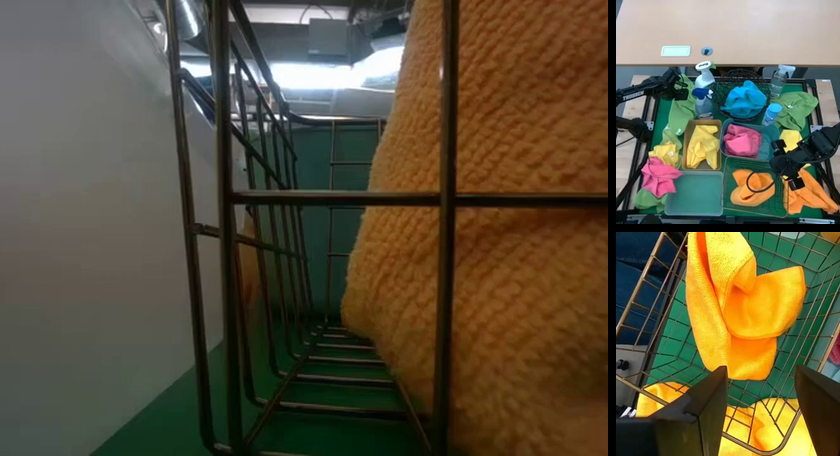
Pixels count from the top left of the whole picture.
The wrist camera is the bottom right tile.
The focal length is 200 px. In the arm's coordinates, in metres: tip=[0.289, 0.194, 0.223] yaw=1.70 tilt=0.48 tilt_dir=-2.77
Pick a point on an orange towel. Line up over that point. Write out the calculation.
Orange towel: at (736, 313)
Where the gripper would land: (764, 370)
Error right in the image ≈ -0.040 m
Error up in the image ≈ 0.084 m
Image right, in the arm's axes = (cos(yaw), sin(yaw)) = (cos(1.70), sin(1.70)) = (-0.129, 0.992)
Image up, in the arm's axes = (-sin(yaw), cos(yaw)) = (-0.992, -0.129)
Move = error right × image right + error up × image up = -0.040 × (-0.129, 0.992) + 0.084 × (-0.992, -0.129) = (-0.078, -0.051) m
Goal = tip + move = (0.289, 0.194) + (-0.078, -0.051) = (0.211, 0.143) m
Length of the move = √((-0.078)² + (-0.051)²) = 0.093 m
Lined up before the move (within 0.02 m)? 0.093 ≥ 0.02, so no
